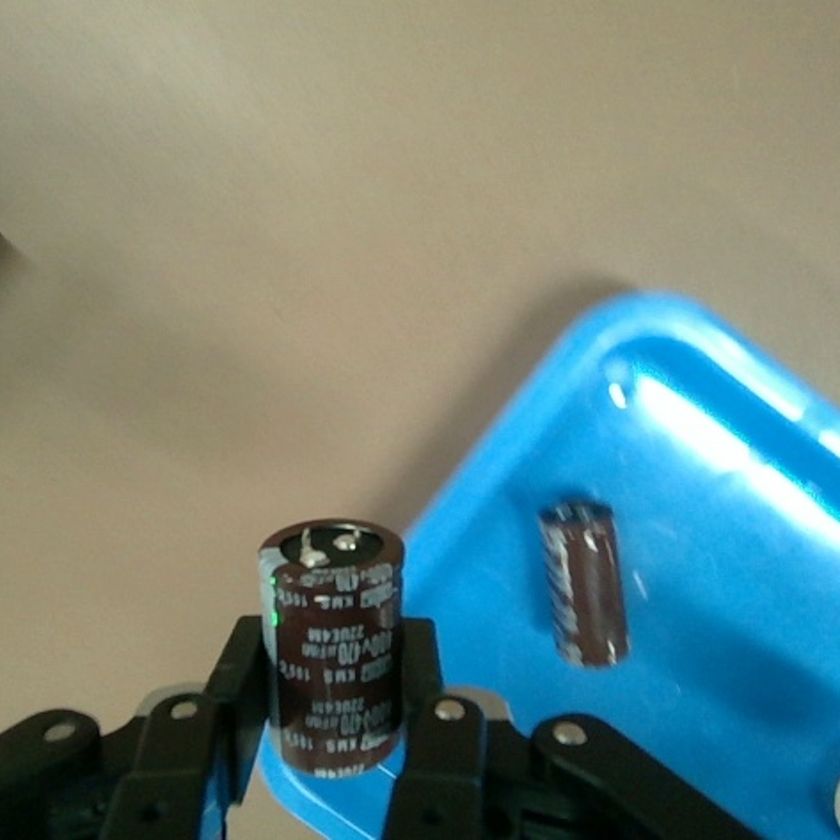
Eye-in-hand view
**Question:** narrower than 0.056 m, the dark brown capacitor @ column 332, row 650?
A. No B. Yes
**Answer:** B

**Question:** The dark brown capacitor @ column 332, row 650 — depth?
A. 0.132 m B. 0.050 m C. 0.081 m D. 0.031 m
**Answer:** A

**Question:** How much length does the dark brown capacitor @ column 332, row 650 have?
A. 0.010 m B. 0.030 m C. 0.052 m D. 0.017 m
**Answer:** C

